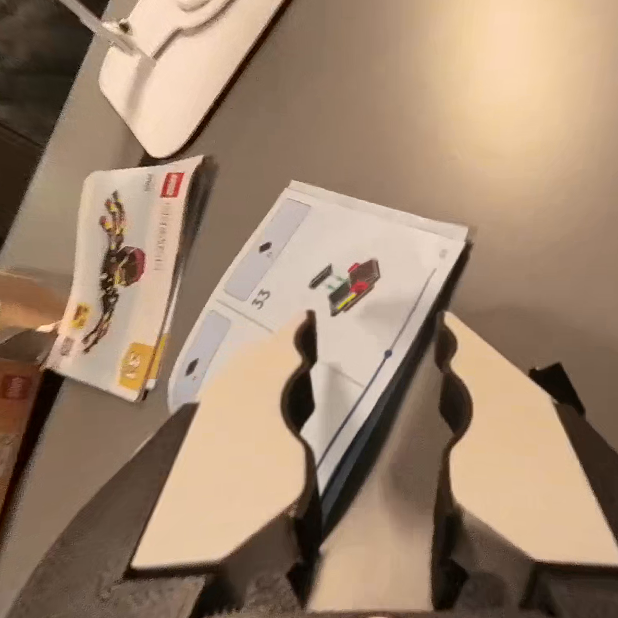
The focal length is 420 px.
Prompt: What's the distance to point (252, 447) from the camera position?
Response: 83 millimeters

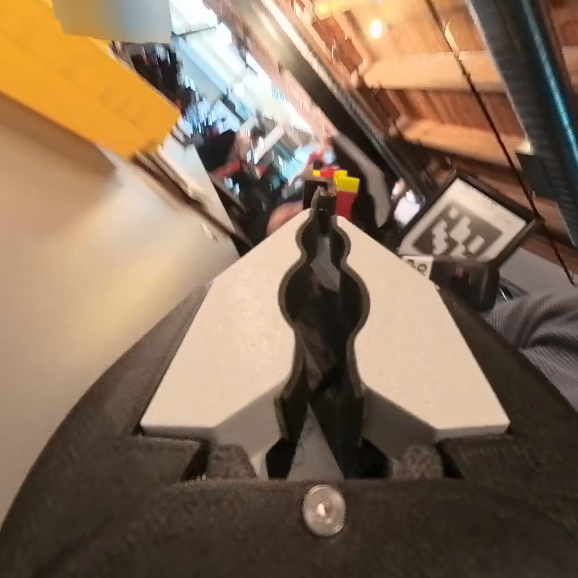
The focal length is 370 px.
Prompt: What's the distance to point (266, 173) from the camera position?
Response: 4889 millimeters

